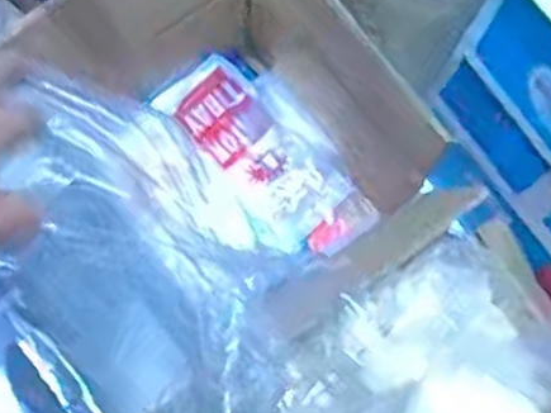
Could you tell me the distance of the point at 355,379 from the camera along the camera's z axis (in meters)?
0.55

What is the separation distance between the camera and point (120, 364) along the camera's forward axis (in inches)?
17.09

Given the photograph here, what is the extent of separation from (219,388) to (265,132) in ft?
1.31

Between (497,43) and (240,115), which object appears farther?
(240,115)

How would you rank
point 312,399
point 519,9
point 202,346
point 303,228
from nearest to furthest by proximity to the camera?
point 202,346, point 312,399, point 519,9, point 303,228

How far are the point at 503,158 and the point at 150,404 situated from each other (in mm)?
417

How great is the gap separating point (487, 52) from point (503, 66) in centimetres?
1.6

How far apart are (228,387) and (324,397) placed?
81 mm

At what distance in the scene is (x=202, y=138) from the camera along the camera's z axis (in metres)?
0.83

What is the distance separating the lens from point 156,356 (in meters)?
0.45

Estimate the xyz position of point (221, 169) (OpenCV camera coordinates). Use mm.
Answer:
(-51, -35, 826)

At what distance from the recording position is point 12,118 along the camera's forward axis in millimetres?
387

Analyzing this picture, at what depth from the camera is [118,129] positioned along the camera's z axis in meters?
0.48

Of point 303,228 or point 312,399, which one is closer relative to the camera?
point 312,399

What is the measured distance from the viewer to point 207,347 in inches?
18.83

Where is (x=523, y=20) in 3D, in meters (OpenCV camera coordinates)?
(0.170, -0.127, 0.614)

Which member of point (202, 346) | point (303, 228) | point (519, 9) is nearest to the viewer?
point (202, 346)

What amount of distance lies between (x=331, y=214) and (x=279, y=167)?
0.216 feet

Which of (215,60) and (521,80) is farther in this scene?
(215,60)

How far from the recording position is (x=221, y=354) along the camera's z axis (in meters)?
0.48

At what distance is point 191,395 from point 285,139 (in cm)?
40.9

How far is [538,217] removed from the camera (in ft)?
2.33

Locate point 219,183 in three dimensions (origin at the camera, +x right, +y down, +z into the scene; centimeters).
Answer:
(-5.2, -2.2, 82.3)
